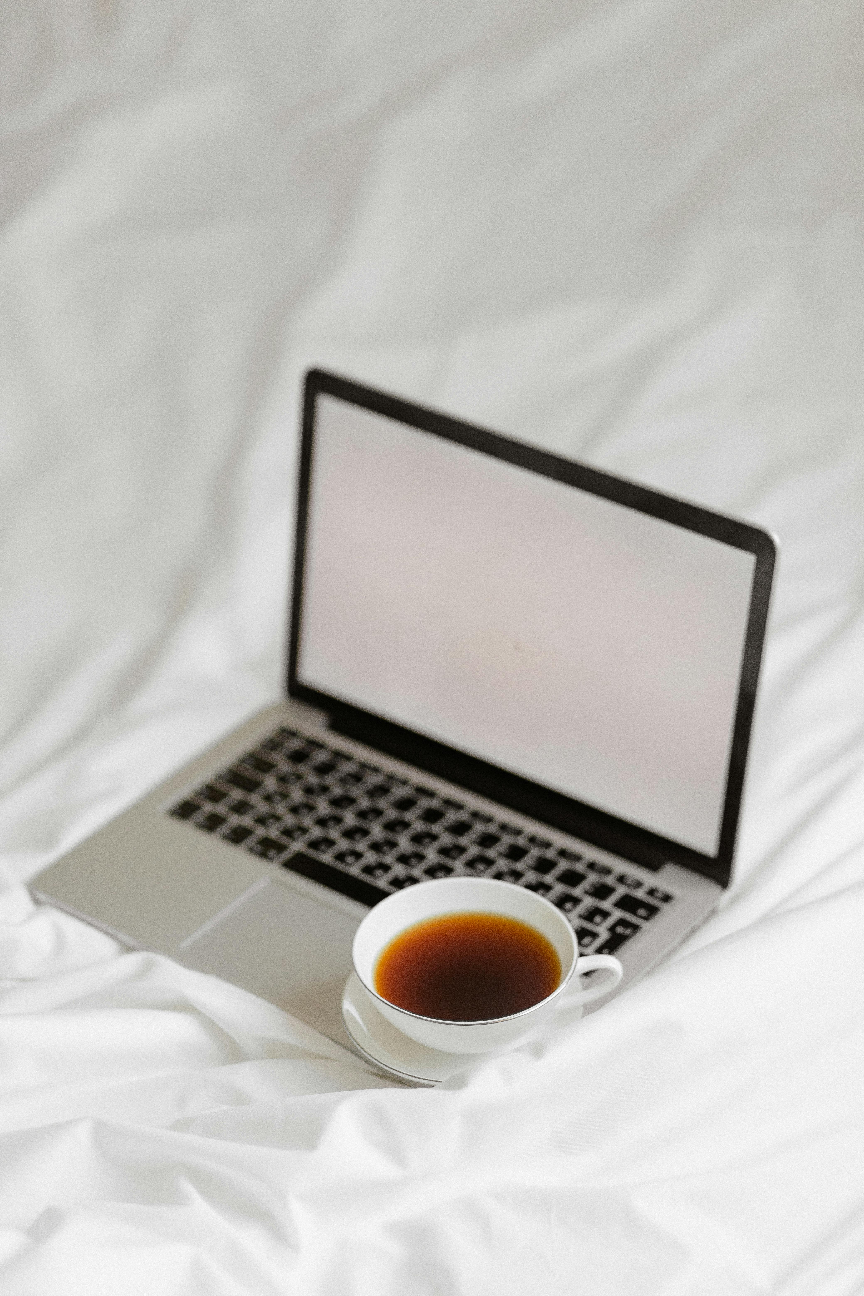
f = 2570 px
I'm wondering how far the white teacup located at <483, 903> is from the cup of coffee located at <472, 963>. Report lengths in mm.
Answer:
35
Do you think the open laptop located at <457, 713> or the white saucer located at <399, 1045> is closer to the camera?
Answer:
white saucer
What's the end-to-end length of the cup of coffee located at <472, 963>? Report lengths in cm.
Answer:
13.0
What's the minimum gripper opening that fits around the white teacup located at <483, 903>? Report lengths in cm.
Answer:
8.5
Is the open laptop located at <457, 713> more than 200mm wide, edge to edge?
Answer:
Yes
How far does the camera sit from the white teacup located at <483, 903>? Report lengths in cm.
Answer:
126.0
